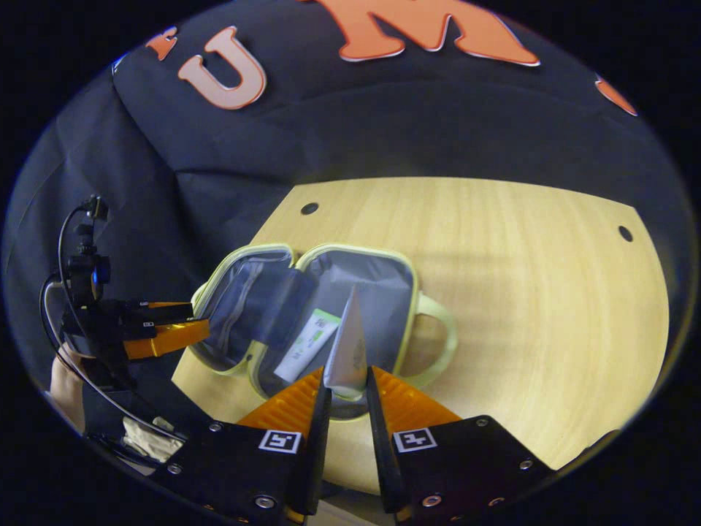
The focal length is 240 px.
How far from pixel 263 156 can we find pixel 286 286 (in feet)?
1.659

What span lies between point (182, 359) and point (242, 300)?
26.5 centimetres

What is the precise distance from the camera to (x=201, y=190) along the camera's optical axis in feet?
2.282

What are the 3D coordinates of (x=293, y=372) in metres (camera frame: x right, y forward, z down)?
(-0.090, 0.326, 0.196)

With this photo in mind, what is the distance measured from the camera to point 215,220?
2.656ft

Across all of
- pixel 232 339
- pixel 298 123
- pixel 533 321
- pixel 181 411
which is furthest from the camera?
pixel 181 411

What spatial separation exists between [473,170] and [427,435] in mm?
612

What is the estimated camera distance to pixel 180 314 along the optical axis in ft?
0.932

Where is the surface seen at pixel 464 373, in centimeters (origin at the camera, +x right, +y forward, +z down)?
(17.2, 28.3, 18.4)

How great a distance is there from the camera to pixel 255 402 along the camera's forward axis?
1.077ft

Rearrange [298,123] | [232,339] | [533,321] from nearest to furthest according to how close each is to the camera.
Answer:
[533,321], [232,339], [298,123]

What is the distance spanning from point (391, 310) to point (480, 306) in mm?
153

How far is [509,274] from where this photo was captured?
1.170 feet

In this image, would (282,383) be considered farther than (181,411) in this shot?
No

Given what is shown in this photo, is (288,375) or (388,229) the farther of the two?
(388,229)

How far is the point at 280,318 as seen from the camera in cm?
36.9

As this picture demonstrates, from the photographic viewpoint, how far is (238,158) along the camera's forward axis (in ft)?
2.094

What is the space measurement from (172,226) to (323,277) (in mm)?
734

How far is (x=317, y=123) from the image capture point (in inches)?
18.61

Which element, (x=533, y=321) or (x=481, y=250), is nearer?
(x=533, y=321)

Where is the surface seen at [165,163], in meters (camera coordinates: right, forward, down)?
(-0.649, 0.561, -0.411)

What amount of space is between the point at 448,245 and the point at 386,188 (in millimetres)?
275

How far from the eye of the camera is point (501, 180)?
0.477m
